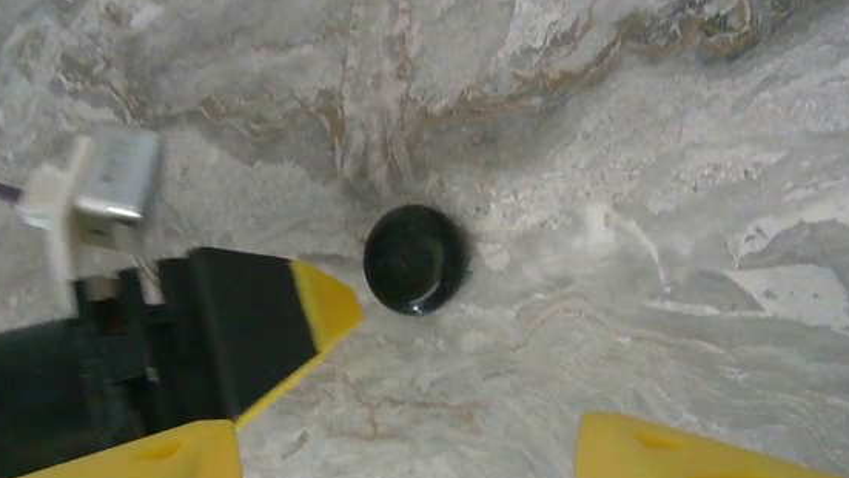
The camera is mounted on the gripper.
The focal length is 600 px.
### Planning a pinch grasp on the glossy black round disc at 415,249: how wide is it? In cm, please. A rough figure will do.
About 5 centimetres.

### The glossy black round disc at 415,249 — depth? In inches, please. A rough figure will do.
About 10 inches.

